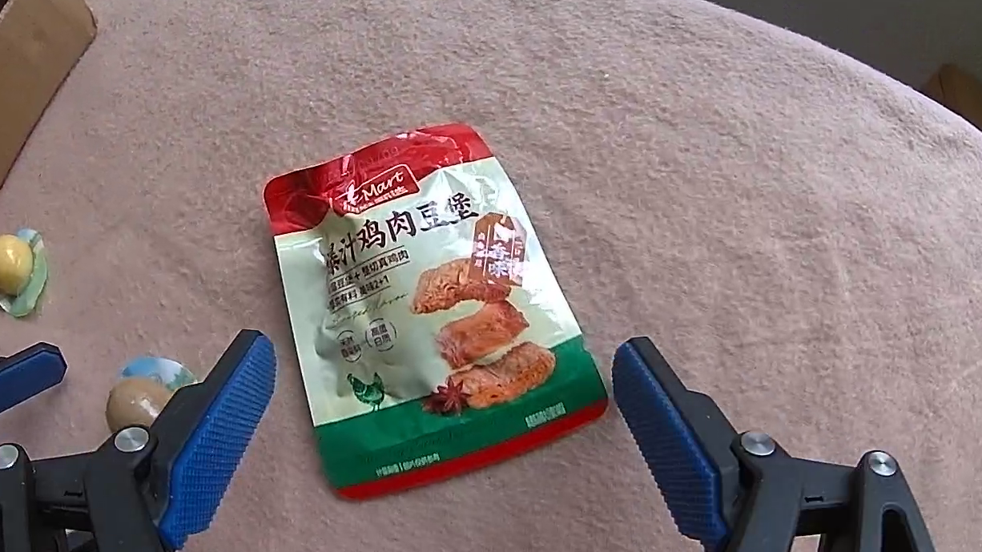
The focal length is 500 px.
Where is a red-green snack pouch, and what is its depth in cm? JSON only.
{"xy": [439, 343], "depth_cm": 12.2}
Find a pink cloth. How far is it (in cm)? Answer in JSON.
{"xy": [835, 259], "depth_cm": 11.6}
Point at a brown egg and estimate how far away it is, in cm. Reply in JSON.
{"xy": [137, 400], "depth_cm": 12.0}
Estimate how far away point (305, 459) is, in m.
0.121
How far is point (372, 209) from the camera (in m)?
0.138
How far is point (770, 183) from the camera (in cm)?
13.0
